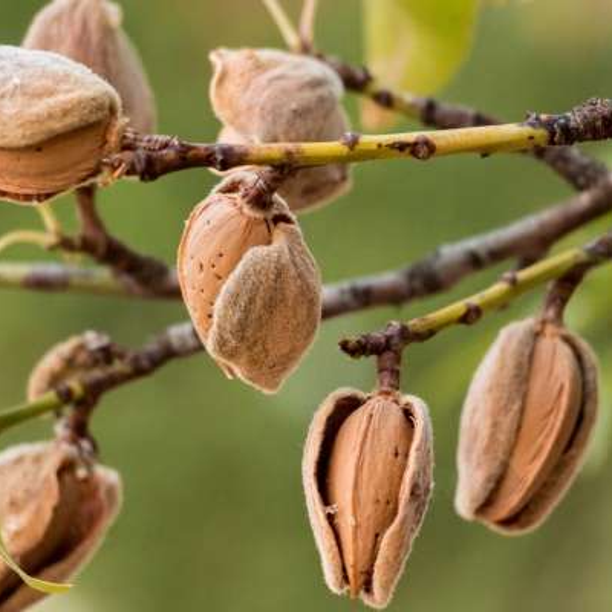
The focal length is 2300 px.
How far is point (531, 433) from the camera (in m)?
0.445
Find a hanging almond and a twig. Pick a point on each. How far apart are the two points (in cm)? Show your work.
Hanging almond: at (14, 118), depth ≈ 39.2 cm
Twig: at (303, 155), depth ≈ 38.4 cm
Gap in the image plane ≈ 5.0 cm
Depth gap = 39.2 − 38.4 = 0.8 cm
Distance = √(gap in the image plane² + depth gap²) = √(5.0² + 0.8²) = 5.1 cm
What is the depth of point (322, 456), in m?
0.416
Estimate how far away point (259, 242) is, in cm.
40.3
